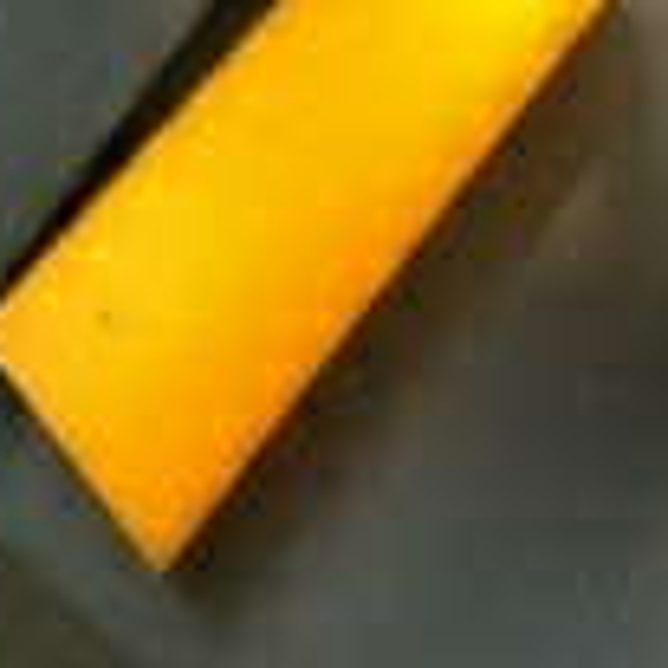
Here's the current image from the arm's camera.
Input: Is the spot at pixel (16, 437) or the spot at pixel (165, 450) the nearer one?
Output: the spot at pixel (165, 450)
Input: The spot at pixel (35, 567) from the spot at pixel (16, 437), distance? Roughly is fine.
Output: 15 mm
Input: Please compute the straight-line distance between the spot at pixel (262, 522) and the spot at pixel (321, 586). Roughly is fine.
Output: 10 mm
Input: distance from camera to the spot at pixel (132, 288)? Roughly is fine.
Output: 125 mm
Input: Range to the spot at pixel (35, 567)? Roughly is fine.
Output: 136 mm
Input: What's the range from the camera to the spot at pixel (321, 586)? Roughly is fine.
Output: 128 mm
